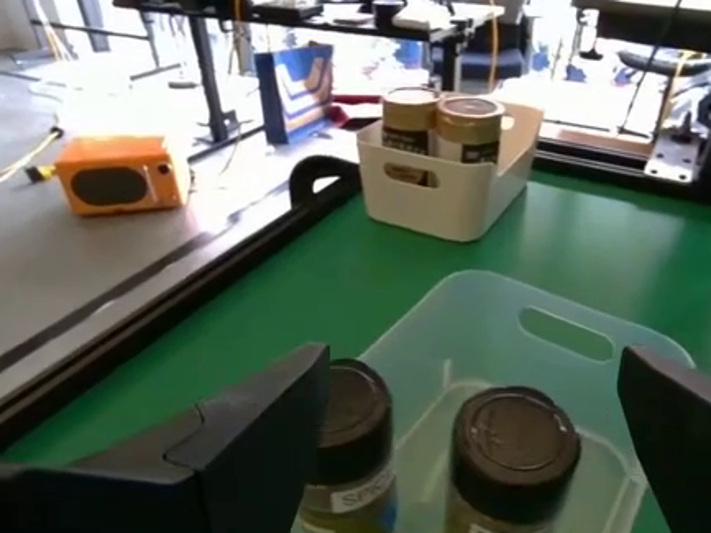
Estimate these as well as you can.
Does point (256,69) lie beyond 1.3 m of the camera? Answer yes or no.
yes
Point (117,287) and point (127,171): which is further from the camera? Answer in a sentence.
That's point (127,171).
Tell me the distance from the camera to point (283,171). Tell me briefly.
Somewhere near 2.79 m.
distance camera point (610,110)
Tell me briefly.
Looks like 2.77 m.
Need to know if point (102,105) is further from the camera than point (644,371). Answer yes or no.
yes
I need the actual distance from point (256,69) to point (117,287), not the on-screen one. Tell me briefly.
Around 1.64 m.
Taking depth into account, what's the distance between point (610,110) and point (102,105)? Answer in a sentence.
The distance is about 3.13 m.
